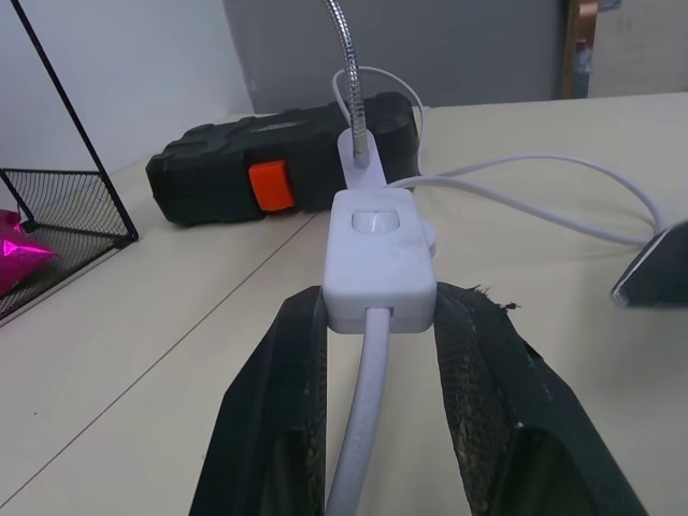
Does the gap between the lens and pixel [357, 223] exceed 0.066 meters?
Yes
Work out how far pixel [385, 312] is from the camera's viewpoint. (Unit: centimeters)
Close to 8.9 centimeters.
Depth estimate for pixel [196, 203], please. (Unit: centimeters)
It's 37.5 centimeters away.
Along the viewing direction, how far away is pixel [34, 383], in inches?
About 10.2 inches from the camera.
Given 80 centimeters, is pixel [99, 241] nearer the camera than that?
Yes
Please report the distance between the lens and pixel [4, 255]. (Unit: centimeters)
The camera is 32.9 centimeters from pixel [4, 255].
